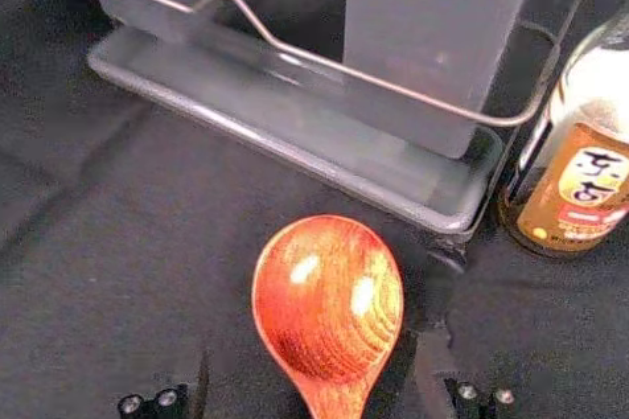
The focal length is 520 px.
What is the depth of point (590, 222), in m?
0.202
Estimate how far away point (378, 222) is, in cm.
25.0
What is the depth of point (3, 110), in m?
0.310
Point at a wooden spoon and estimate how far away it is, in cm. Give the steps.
Pixel: (329, 299)
Edges: (279, 364), (403, 297)
Apparent size = √((403 − 279)² + (364 − 297)²) = 141 px
Real size ≈ 5.4 cm
Depth = focal length × real size ÷ apparent size = 520 × 5.4 ÷ 141 = 19.9 cm
